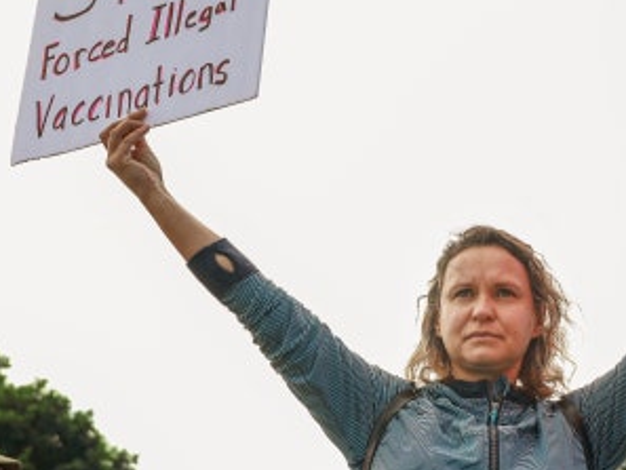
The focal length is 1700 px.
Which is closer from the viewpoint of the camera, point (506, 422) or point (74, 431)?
point (506, 422)

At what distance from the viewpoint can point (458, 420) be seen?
2.90 m

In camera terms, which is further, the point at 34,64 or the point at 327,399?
the point at 34,64

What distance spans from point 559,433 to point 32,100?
172 centimetres

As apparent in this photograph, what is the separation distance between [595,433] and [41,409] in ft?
86.0

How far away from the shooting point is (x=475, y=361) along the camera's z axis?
117 inches

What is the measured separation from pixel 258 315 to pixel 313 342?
107mm

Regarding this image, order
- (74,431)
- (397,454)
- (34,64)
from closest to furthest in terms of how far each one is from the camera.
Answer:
(397,454)
(34,64)
(74,431)

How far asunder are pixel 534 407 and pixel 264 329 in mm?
487

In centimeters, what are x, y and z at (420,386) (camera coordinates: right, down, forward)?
(19, 27, 304)

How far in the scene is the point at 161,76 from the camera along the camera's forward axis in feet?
12.6

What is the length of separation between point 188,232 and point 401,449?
55 cm

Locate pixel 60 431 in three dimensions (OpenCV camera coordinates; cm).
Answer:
(-427, 331, 2866)

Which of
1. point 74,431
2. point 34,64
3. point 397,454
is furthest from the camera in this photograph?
point 74,431

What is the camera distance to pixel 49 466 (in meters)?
28.1

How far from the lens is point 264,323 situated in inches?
116

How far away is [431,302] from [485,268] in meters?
0.26

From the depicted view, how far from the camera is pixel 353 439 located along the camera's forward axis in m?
2.98

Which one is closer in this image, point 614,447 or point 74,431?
point 614,447

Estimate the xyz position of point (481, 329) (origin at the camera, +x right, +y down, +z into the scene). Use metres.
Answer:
(0.30, 0.17, 3.00)

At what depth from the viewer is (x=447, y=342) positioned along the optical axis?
3045mm

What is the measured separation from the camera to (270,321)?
295 centimetres

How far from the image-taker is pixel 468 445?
2.83 meters
